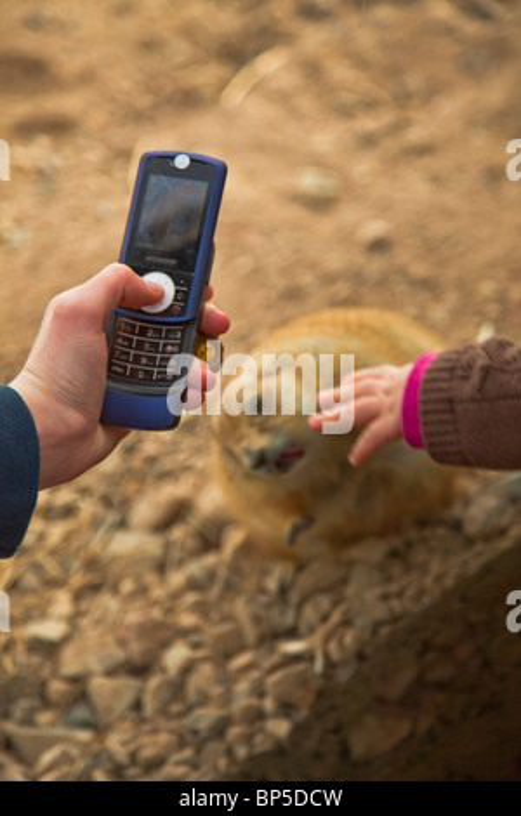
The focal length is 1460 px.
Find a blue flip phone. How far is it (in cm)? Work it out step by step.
Pixel: (181, 276)
Opposite edges: (136, 426), (188, 155)
Apparent span = √((188 − 136)² + (426 − 155)²) = 276 px
True span ≈ 15.2 cm
Depth = focal length × true span / apparent span = 1460 × 15.2 / 276 = 80.4 cm
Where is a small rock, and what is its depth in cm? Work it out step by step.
Pixel: (91, 655)
Opposite edges: (59, 664), (120, 648)
Apparent span = √((120 − 59)² + (664 − 648)²) = 63 px
True span ≈ 4.3 cm
Depth = focal length × true span / apparent span = 1460 × 4.3 / 63 = 99.7 cm
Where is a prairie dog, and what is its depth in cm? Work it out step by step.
Pixel: (316, 464)
Opposite edges: (285, 556), (377, 309)
Apparent span = √((377 − 285)² + (556 − 309)²) = 264 px
True span ≈ 19.0 cm
Depth = focal length × true span / apparent span = 1460 × 19.0 / 264 = 105.1 cm
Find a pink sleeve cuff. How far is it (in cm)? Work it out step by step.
Pixel: (414, 401)
Opposite edges: (408, 443), (422, 355)
Apparent span = √((422 − 408)² + (443 − 355)²) = 89 px
True span ≈ 5.4 cm
Depth = focal length × true span / apparent span = 1460 × 5.4 / 89 = 88.6 cm
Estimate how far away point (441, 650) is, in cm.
90.1
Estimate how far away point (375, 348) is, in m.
1.05
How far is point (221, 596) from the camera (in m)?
1.04
